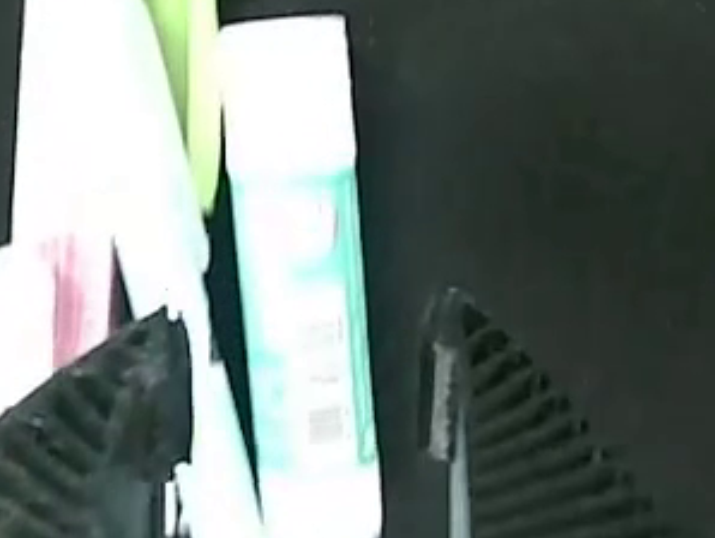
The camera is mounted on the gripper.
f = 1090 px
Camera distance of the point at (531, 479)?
I'd estimate 10.9 centimeters.
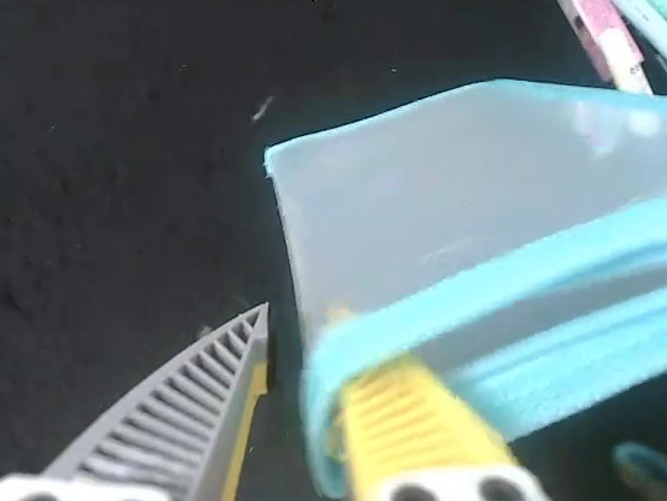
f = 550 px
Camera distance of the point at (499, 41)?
I'd estimate 29.2 centimeters.
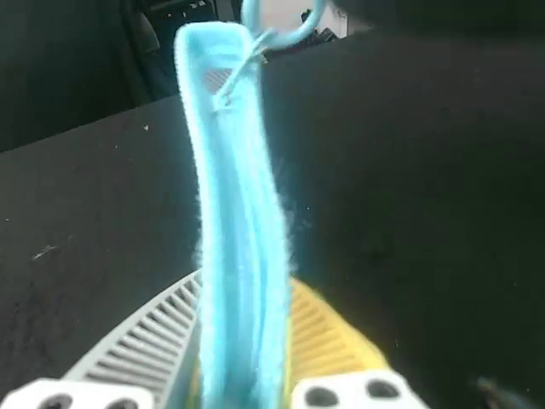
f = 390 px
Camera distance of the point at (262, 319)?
I'd estimate 11.1 centimeters.
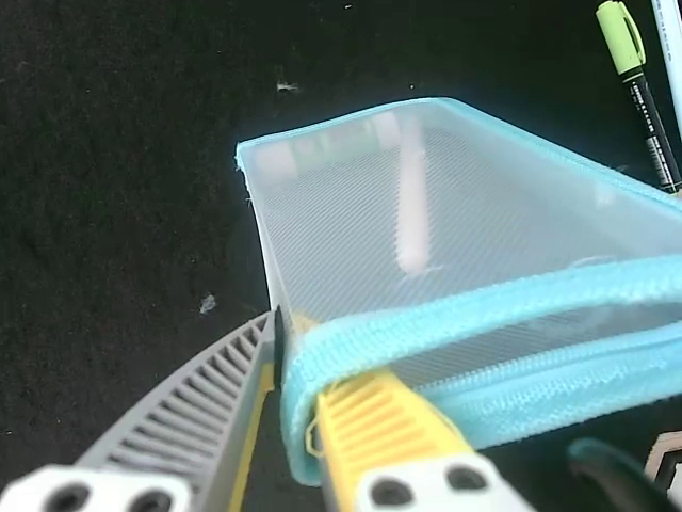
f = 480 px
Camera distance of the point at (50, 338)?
I'd estimate 29.4 centimeters.
